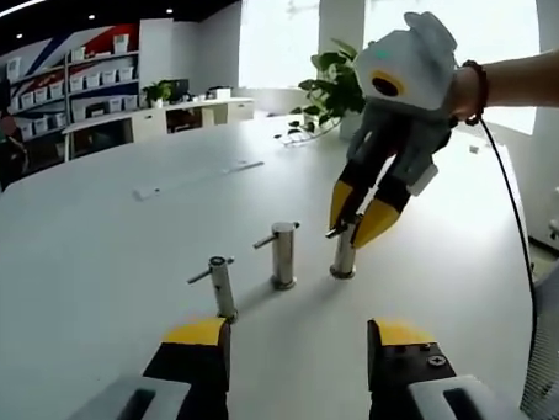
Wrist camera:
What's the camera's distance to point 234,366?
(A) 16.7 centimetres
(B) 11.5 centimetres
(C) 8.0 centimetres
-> (A)
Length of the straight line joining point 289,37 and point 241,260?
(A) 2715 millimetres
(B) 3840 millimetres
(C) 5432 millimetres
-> (B)
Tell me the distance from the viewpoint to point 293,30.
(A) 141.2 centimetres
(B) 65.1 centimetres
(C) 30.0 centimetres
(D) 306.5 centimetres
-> (D)
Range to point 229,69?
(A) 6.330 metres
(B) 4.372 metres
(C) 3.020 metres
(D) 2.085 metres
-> (B)
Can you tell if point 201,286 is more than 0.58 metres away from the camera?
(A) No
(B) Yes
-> (A)
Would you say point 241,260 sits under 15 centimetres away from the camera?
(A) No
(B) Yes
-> (A)
